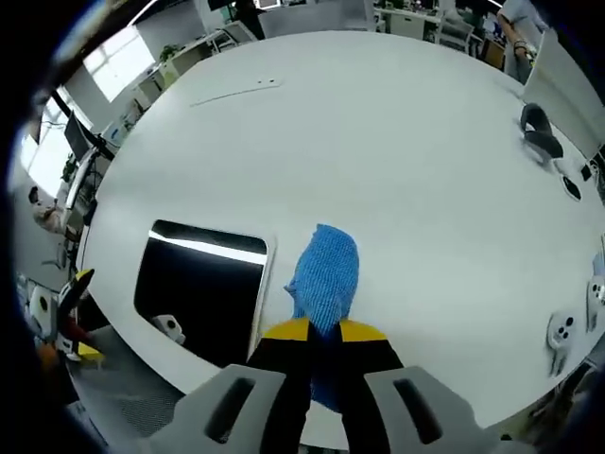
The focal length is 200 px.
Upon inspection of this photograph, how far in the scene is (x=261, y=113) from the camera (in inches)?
12.18

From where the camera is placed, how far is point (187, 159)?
297mm

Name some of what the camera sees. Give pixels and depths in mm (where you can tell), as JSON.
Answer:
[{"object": "blue microfibre cleaning cloth", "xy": [324, 277], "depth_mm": 107}, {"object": "mirror", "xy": [197, 288]}]

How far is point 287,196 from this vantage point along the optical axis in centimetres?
23.0

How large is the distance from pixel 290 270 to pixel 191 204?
0.183 meters

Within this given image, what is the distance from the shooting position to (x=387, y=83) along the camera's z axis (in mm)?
308

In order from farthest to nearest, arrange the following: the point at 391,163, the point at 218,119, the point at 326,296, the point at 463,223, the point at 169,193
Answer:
the point at 218,119, the point at 169,193, the point at 391,163, the point at 463,223, the point at 326,296

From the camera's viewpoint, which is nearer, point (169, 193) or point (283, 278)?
point (283, 278)

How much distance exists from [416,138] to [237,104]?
0.355m

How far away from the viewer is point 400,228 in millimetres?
196

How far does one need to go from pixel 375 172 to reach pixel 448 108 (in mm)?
251

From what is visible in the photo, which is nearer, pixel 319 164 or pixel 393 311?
pixel 393 311

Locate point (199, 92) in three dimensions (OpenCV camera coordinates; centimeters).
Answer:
(-35.8, -43.2, 43.7)

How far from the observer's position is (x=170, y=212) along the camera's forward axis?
25.4cm

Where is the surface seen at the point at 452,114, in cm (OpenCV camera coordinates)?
(25.7, -21.3, 25.7)

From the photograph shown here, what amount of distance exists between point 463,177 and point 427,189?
2.78 inches

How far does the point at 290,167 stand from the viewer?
0.807ft

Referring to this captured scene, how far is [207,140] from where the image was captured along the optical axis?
307 mm
